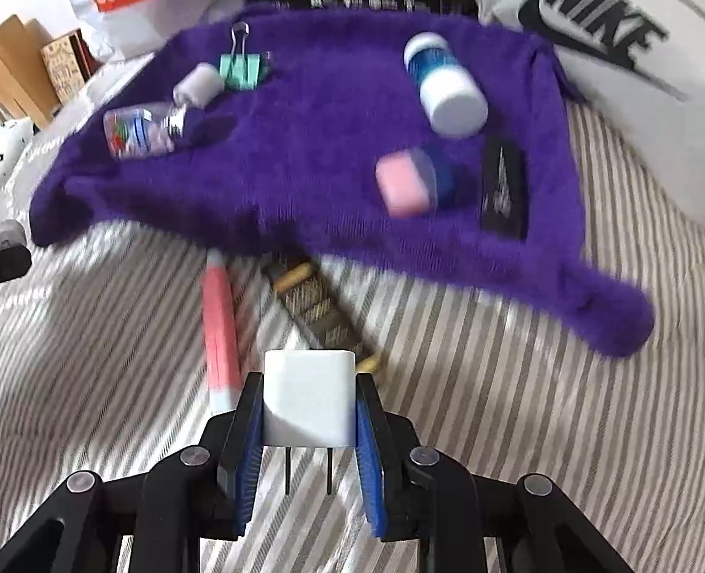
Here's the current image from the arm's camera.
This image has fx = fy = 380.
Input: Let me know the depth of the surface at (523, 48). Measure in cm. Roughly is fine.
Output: 21 centimeters
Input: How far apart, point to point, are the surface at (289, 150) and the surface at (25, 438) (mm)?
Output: 258 millimeters
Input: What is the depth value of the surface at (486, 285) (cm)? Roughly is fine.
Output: 16 centimeters
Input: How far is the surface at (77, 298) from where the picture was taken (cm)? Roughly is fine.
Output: 20 centimeters
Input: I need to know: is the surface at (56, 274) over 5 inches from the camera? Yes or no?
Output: yes
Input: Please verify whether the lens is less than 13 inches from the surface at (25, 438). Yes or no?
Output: yes
